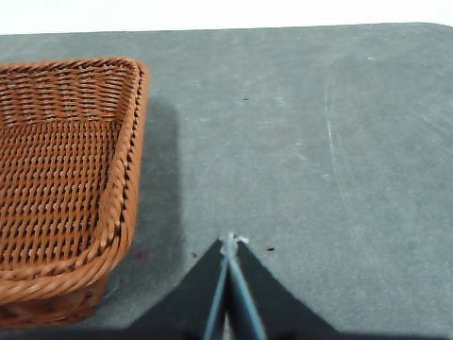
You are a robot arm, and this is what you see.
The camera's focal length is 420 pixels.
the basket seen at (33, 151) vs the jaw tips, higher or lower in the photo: higher
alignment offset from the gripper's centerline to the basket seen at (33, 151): left: 173mm; down: 50mm
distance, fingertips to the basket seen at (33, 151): 298mm
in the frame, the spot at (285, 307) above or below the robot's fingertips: below
